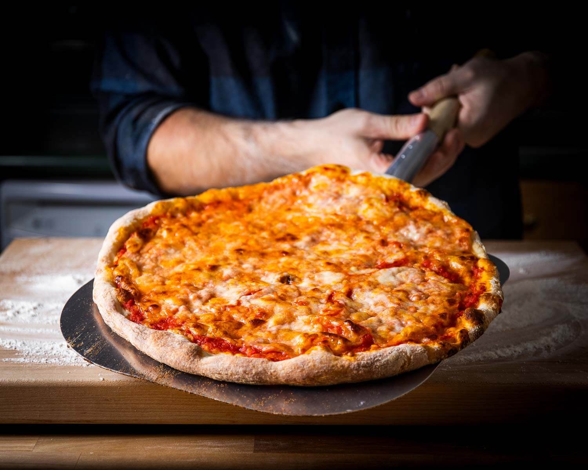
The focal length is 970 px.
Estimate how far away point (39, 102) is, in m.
1.441
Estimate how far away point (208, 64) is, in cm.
117.6
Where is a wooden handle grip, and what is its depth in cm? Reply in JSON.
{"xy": [447, 107], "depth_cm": 98.5}
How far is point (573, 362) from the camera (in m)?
0.767
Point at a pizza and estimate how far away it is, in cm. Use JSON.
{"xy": [299, 279], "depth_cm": 75.5}
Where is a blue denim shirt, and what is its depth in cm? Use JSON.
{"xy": [288, 84], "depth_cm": 116.6}
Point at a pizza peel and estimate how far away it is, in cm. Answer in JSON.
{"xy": [244, 396], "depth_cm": 66.1}
